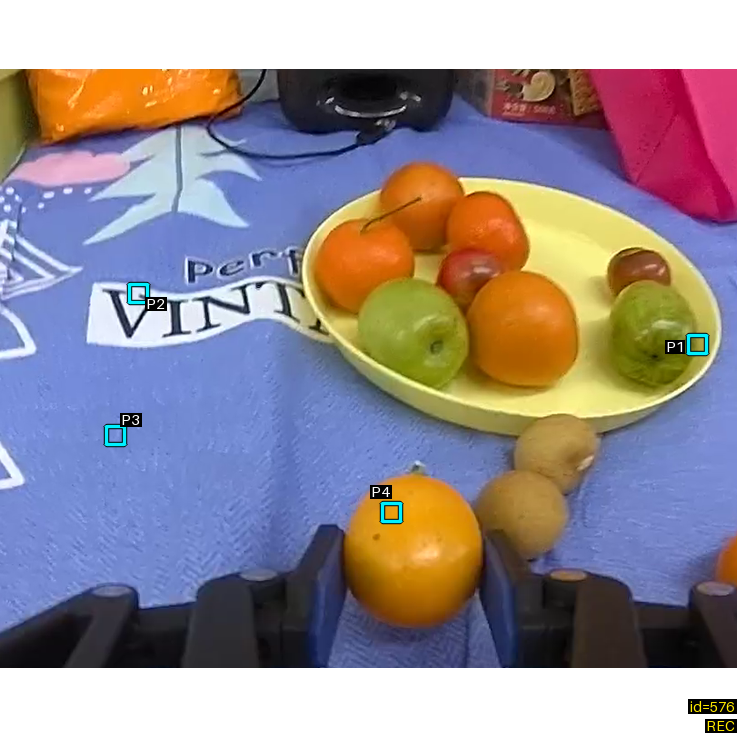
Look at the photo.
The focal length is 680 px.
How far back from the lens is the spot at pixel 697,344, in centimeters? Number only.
25.4
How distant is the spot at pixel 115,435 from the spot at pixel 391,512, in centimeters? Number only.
13.5
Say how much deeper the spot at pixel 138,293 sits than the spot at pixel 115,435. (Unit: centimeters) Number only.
6.7
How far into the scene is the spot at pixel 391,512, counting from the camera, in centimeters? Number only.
13.7
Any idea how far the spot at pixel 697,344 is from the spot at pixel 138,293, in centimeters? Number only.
24.4
